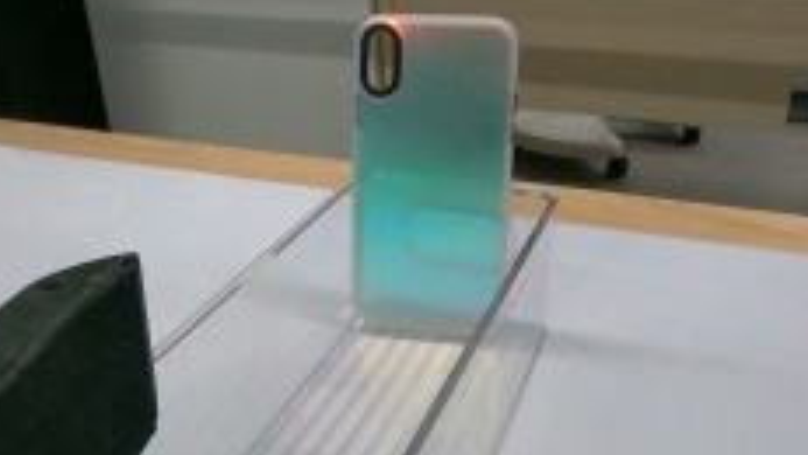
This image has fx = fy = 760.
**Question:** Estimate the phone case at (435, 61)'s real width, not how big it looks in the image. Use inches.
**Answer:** ~3 inches

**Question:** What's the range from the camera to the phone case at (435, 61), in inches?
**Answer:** ~13 inches

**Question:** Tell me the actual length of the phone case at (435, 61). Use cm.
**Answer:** ~14 centimetres

